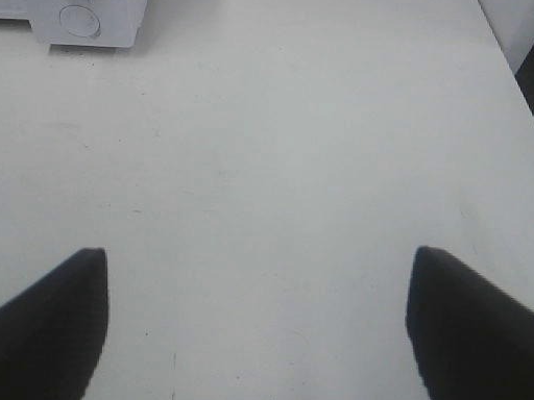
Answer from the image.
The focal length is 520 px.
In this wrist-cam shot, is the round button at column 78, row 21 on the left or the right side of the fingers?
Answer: Left
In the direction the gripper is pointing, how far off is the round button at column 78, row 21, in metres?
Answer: 0.395 m
